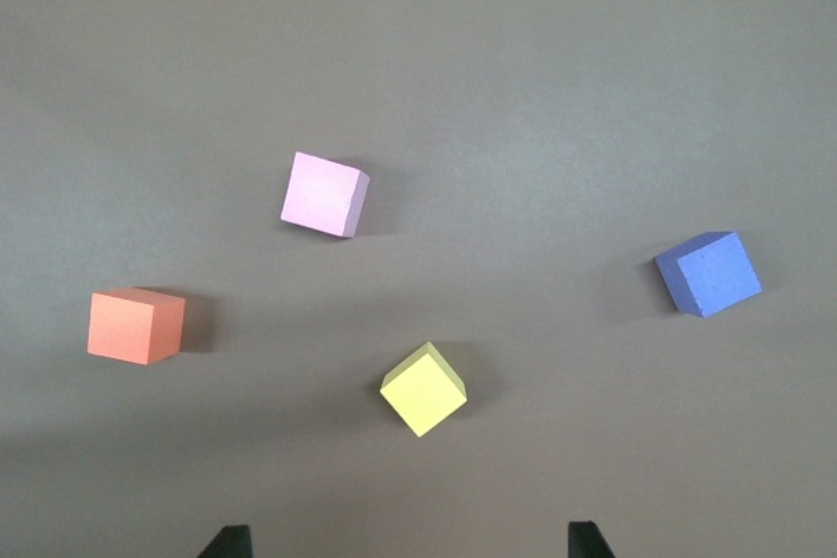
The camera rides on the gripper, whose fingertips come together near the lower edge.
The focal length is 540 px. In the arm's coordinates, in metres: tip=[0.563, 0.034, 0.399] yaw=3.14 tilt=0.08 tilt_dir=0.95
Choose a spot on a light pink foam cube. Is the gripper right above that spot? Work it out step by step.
Light pink foam cube: pixel (325, 190)
Where the gripper would land: (450, 323)
Offset right in the image ≈ -0.108 m
Offset up in the image ≈ 0.131 m
Image right, in the arm's axes = (cos(yaw), sin(yaw)) = (cos(3.14), sin(3.14)) = (-1.000, 0.002)
Image up, in the arm's axes = (-sin(yaw), cos(yaw)) = (-0.002, -1.000)
Move = offset right × image right + offset up × image up = -0.108 × (-1.000, 0.002) + 0.131 × (-0.002, -1.000) = (0.108, -0.131) m
Goal = tip + move = (0.563, 0.034) + (0.108, -0.131) = (0.671, -0.097) m
Length of the move = √(0.108² + (-0.131)²) = 0.170 m
Lined up (within 0.02 m)? 0.170 ≥ 0.02, so no
